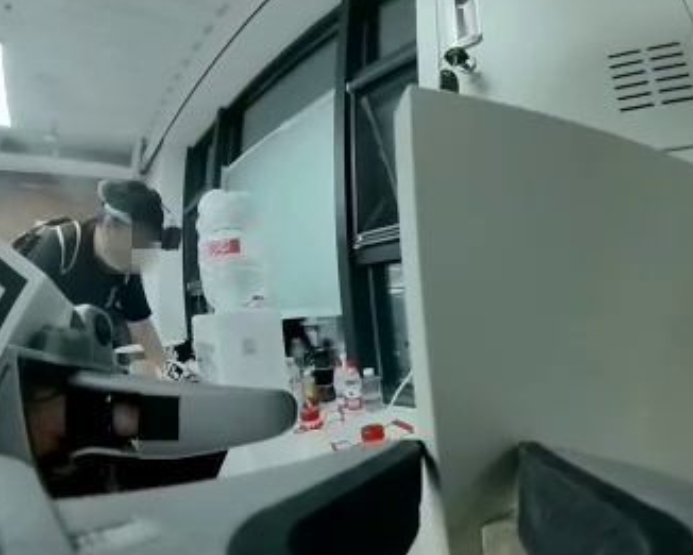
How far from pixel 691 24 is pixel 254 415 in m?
0.421

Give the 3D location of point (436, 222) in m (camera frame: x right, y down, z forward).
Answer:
(0.029, -0.019, 0.102)

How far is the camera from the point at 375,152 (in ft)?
5.050

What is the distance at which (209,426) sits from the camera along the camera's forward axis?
14.1 cm

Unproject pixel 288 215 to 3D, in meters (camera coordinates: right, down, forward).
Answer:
(-0.366, -0.375, 2.061)

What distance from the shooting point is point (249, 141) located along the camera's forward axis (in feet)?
8.998

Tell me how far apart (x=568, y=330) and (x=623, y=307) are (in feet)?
0.104

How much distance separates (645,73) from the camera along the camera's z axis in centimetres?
15.9

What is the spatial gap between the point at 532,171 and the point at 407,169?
0.153 feet

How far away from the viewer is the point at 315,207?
1832 mm

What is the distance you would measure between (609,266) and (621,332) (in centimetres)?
3.0

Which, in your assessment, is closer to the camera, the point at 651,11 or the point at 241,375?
the point at 651,11

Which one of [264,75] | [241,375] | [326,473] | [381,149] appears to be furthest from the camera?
[264,75]

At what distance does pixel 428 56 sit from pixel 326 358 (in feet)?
4.794

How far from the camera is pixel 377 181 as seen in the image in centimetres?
154.3

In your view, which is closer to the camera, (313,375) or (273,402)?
(273,402)

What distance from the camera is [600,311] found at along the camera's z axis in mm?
98

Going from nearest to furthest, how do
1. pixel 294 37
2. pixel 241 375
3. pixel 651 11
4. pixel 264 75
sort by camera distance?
pixel 651 11 < pixel 241 375 < pixel 294 37 < pixel 264 75

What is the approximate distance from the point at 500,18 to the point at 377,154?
132.3 centimetres

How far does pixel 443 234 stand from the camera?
102 millimetres

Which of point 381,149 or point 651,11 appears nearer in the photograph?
point 651,11

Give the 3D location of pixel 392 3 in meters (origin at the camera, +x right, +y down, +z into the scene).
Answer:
(0.135, -1.569, 1.544)

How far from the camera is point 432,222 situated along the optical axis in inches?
4.04
